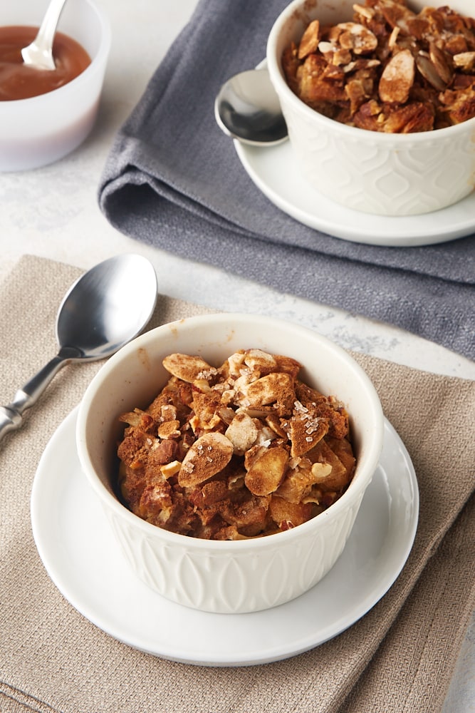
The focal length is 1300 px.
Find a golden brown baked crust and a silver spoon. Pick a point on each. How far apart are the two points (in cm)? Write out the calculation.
Golden brown baked crust: pixel (235, 448), depth ≈ 43.7 cm
Silver spoon: pixel (251, 109), depth ≈ 62.1 cm
Difference across the image ≈ 14.9 cm
Depth difference = 62.1 - 43.7 = 18.4 cm
Distance = √(difference across the image² + depth difference²) = √(14.9² + 18.4²) = 23.7 cm
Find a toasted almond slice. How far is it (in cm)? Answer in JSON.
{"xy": [205, 459], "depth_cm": 43.0}
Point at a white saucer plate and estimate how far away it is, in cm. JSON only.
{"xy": [191, 629], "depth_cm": 43.3}
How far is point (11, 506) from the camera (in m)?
0.485
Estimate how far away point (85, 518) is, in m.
0.464
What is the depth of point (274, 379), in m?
0.451
